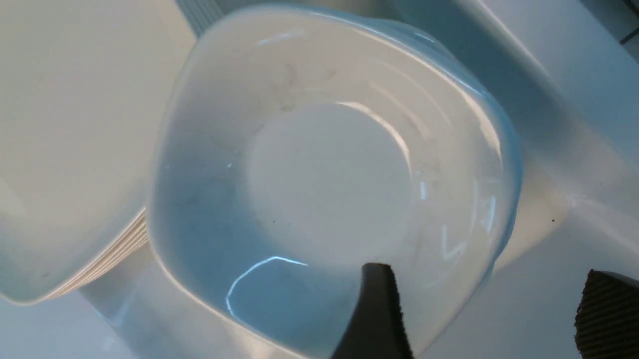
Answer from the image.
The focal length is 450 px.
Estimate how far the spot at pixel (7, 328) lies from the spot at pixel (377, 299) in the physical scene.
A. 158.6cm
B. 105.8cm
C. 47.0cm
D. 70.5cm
C. 47.0cm
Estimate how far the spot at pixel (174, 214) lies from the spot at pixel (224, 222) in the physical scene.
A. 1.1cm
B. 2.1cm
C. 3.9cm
B. 2.1cm
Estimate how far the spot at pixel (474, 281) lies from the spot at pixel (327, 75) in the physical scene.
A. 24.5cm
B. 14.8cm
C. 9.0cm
C. 9.0cm
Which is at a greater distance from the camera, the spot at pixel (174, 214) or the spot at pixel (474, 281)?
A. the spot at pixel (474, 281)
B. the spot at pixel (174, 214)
B. the spot at pixel (174, 214)
